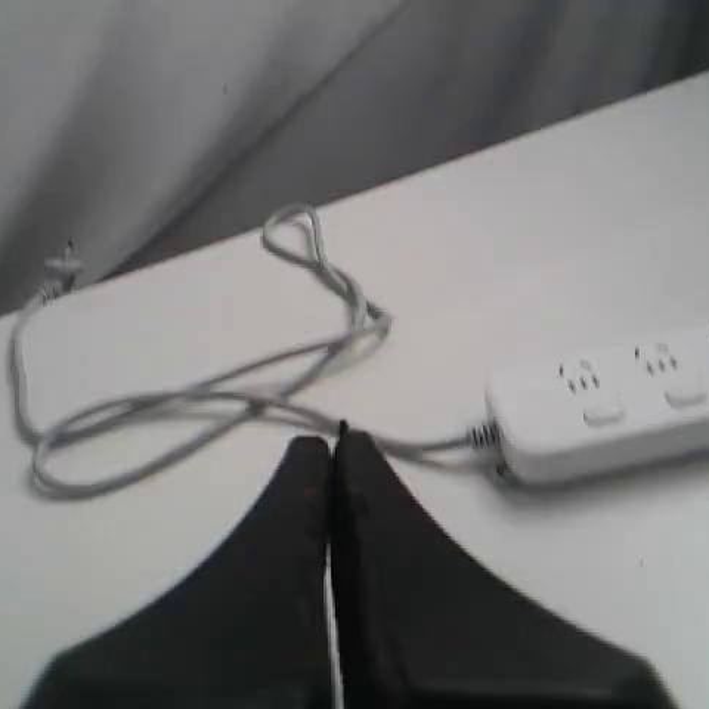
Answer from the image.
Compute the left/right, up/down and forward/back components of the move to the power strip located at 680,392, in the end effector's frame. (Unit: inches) 6.7 in right, 3.3 in down and 8.6 in forward.
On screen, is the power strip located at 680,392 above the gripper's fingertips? Yes.
